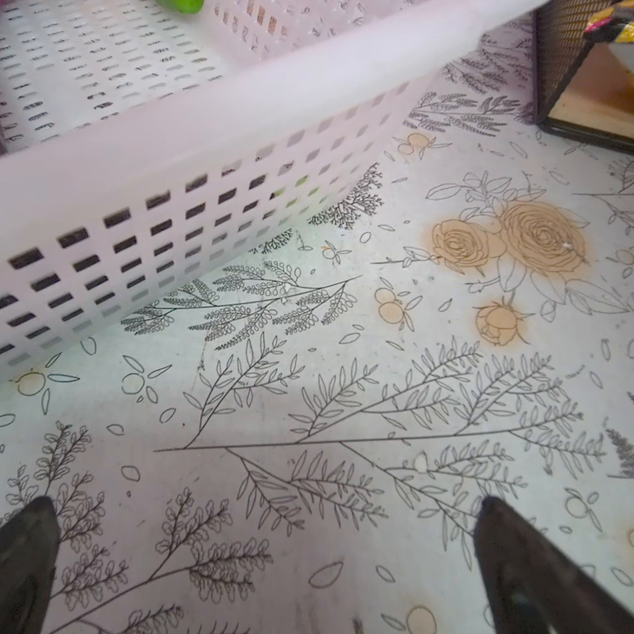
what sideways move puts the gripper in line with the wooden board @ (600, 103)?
18.3 cm to the right
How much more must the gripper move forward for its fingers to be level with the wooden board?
18.0 cm
